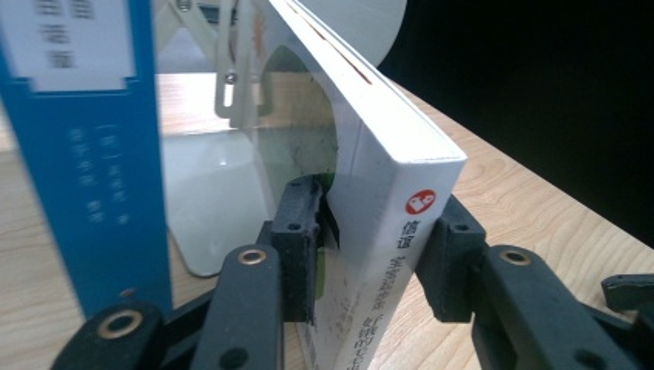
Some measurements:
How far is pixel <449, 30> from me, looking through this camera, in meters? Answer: 1.066 m
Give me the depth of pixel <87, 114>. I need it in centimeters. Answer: 7.1 cm
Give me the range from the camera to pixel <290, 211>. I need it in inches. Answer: 3.1 in
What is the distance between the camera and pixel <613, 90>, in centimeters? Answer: 59.2 cm
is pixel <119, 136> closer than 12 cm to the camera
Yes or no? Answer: yes
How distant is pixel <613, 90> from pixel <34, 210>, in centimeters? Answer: 80.6 cm
